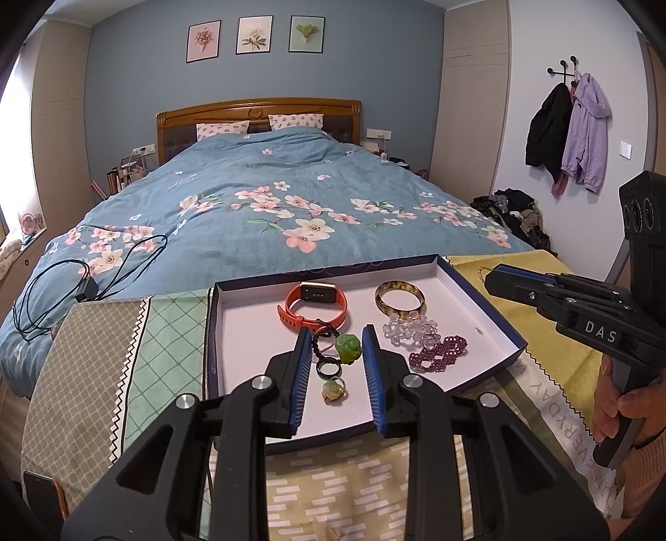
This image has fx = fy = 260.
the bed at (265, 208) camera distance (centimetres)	63.4
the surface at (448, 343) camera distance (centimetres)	24.6
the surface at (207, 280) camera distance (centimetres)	41.8
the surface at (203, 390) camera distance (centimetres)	18.0
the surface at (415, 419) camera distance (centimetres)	6.4
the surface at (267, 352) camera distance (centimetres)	22.9
